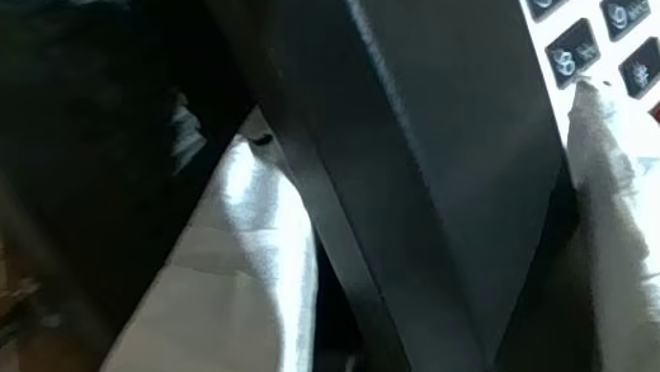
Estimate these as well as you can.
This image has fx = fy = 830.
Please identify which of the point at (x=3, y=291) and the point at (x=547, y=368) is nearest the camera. The point at (x=547, y=368) sits closer.
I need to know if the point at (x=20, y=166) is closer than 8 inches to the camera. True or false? True
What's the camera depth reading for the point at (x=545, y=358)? Depth: 5.0 inches.
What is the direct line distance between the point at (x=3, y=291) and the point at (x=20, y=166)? About 0.9 inches, straight-line.
